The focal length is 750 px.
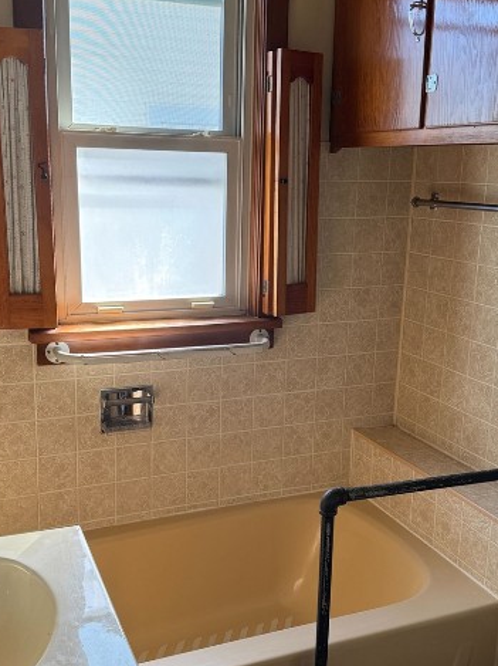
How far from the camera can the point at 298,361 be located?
8.45 ft

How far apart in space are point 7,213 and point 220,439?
0.99 m

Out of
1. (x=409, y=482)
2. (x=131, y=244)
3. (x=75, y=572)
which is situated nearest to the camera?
(x=75, y=572)

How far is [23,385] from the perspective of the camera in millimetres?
2204

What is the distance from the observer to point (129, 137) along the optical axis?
7.35ft

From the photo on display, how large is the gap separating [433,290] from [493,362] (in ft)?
1.18

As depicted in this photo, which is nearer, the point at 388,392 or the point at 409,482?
the point at 409,482

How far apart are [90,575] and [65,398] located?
37.2 inches

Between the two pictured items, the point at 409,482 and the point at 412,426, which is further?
the point at 412,426

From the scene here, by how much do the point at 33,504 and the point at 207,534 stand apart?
0.59 meters

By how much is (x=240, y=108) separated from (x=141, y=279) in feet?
2.05

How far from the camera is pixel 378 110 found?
7.22 feet

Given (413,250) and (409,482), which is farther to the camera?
(413,250)

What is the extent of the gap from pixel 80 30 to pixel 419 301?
1.40 meters

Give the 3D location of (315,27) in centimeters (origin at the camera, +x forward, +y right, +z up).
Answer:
(238, 21, 96)

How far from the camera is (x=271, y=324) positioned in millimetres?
2448

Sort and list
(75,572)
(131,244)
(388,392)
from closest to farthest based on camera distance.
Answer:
1. (75,572)
2. (131,244)
3. (388,392)

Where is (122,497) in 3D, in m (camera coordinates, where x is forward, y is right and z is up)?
(2.40, -0.41, -0.53)

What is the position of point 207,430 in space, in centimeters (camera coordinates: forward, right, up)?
(248, -14, -32)

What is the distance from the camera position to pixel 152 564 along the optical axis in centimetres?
242

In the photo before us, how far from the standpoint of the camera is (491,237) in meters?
2.30

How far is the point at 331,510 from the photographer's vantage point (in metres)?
1.72

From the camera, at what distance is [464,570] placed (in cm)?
220
